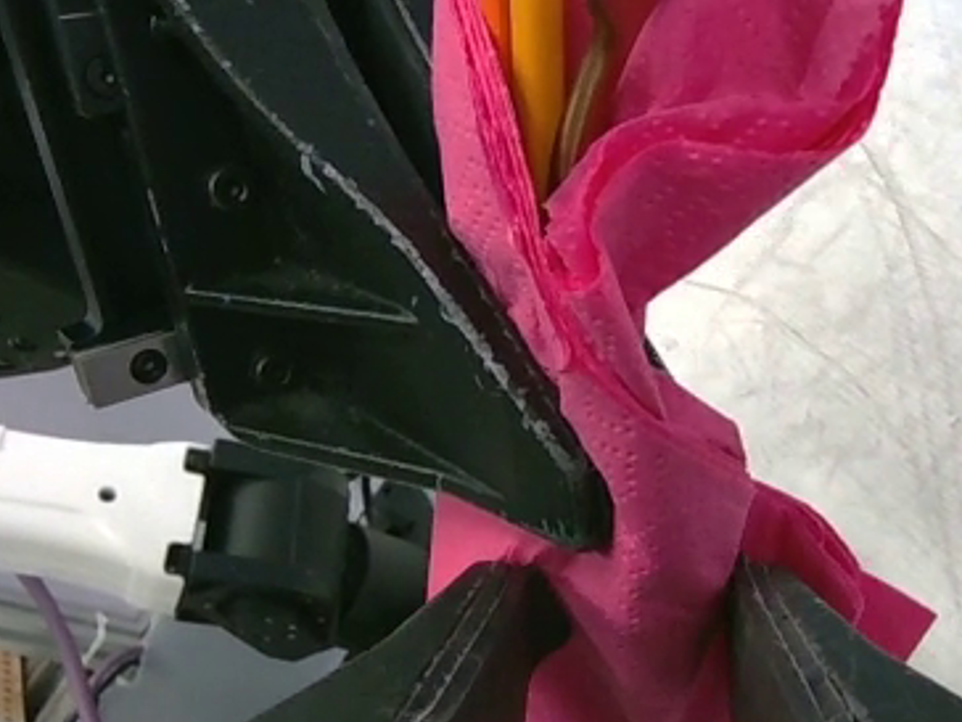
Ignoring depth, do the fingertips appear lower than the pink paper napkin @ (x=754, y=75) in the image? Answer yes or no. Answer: yes
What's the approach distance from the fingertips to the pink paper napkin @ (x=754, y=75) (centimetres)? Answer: 1.5 centimetres
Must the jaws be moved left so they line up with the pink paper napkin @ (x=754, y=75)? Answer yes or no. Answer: no
